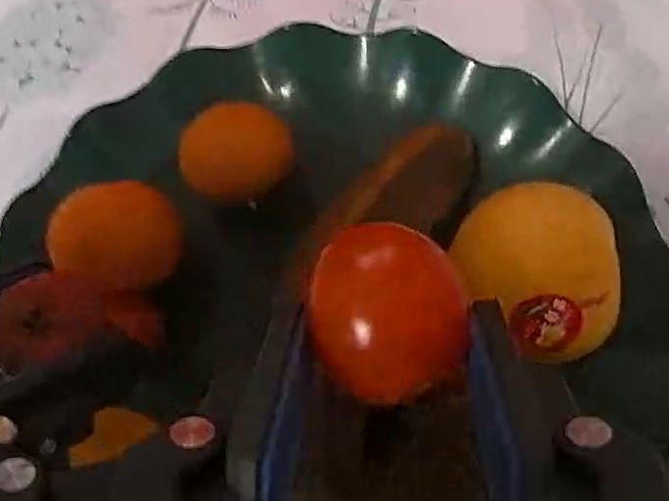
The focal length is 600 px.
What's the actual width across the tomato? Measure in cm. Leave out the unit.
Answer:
3.1
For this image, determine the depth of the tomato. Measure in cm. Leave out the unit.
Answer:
10.7
